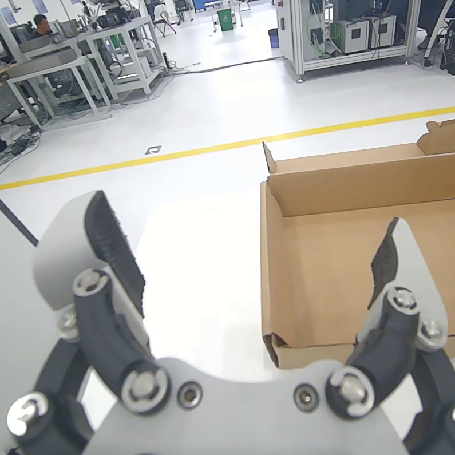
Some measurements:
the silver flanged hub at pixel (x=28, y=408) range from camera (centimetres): 6.0
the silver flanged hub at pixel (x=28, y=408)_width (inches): 0.4
